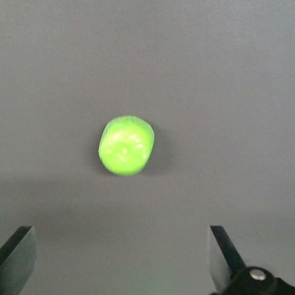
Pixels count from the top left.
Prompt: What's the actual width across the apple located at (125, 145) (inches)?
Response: 2.5 in.

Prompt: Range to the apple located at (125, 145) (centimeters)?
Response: 35.0 cm.

